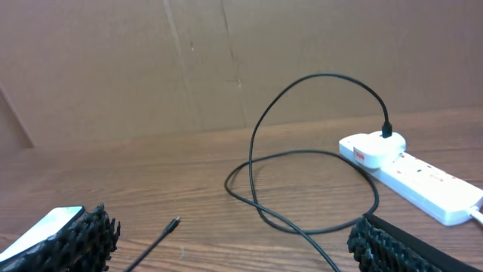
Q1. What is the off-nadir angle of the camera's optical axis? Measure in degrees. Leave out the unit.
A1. 65

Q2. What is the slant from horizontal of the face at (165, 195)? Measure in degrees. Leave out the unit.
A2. 0

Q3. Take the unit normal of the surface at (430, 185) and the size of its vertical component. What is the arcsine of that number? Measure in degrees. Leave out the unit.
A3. 85

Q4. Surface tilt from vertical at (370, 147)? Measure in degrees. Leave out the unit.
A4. 76

